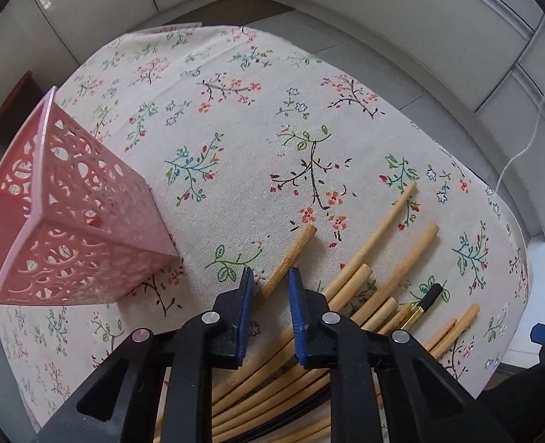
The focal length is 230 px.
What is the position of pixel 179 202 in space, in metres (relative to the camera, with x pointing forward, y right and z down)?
(0.144, -0.062, -0.013)

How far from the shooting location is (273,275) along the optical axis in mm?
127

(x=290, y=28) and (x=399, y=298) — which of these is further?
(x=290, y=28)

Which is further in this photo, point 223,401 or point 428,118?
point 428,118

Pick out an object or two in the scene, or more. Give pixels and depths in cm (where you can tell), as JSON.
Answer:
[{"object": "flowered tablecloth", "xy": [235, 125], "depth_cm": 15.7}, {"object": "pink perforated basket", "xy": [69, 218]}]

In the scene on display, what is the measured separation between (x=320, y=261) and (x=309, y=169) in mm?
59

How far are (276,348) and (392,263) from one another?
0.285 feet

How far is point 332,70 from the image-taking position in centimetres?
17.0

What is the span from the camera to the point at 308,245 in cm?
13.4

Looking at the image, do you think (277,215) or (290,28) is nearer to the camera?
(277,215)

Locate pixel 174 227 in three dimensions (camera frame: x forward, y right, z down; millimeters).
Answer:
(141, -65, 4)

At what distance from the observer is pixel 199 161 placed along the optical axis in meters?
0.151

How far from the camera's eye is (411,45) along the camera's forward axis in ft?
1.241

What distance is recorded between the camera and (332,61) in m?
0.509

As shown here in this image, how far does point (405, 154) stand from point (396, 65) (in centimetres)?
62.1

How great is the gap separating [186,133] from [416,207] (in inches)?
6.99

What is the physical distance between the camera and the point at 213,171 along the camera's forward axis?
0.149m

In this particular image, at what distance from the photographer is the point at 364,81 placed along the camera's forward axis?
48.8cm
